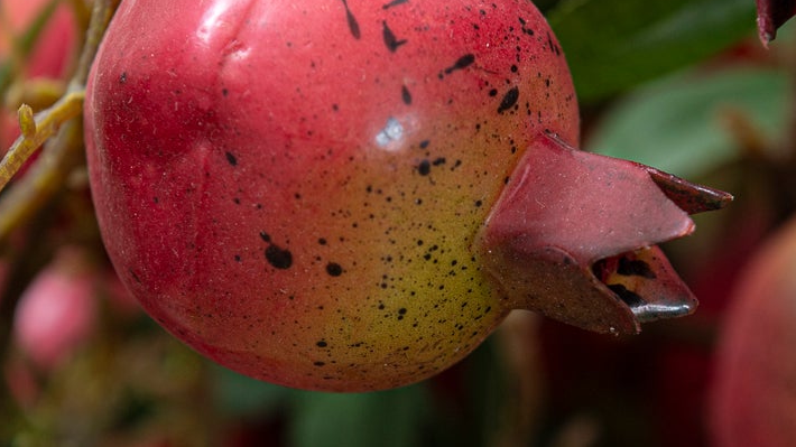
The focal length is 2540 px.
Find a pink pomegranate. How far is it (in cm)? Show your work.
Position in the image: (359, 155)
Endpoints: (93, 71), (686, 295)
Size in the image = √((686 - 93)² + (295 - 71)²) = 634 px
Physical size ≈ 5.8 cm
Depth = focal length · physical size / size in the image = 2540 · 5.8 / 634 = 23.2 cm
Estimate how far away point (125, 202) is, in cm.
23.8
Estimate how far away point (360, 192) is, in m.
0.230
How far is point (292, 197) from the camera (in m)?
0.231
